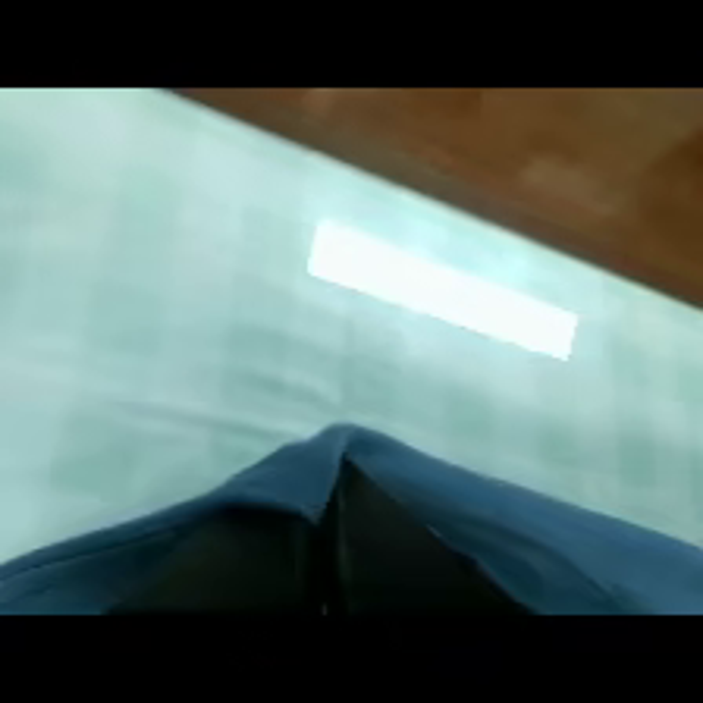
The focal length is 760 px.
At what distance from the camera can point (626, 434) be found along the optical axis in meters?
0.56

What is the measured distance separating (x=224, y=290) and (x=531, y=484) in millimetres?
241

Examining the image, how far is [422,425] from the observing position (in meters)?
0.48

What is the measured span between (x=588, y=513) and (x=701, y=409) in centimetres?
17.3

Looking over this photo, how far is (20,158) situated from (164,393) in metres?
0.15

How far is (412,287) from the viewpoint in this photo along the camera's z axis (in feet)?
1.70

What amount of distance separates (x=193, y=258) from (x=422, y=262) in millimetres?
169

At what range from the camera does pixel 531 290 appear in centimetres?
57.3

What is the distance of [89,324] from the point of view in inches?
15.84

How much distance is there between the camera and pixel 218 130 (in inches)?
19.26

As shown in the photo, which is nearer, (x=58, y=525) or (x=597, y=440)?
(x=58, y=525)

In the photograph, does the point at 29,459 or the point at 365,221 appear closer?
the point at 29,459

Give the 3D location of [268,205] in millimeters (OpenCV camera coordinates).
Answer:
(-38, -102, 486)

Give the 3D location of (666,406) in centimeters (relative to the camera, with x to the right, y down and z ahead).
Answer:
(26.9, 3.4, 59.7)

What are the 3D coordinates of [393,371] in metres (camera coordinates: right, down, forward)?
(0.042, 0.005, 0.484)

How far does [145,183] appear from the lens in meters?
0.45

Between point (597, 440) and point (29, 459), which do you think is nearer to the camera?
point (29, 459)

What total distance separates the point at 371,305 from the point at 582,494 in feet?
0.65

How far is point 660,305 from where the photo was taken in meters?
0.64

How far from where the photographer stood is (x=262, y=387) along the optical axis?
436 millimetres

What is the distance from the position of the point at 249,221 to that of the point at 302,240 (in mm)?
37
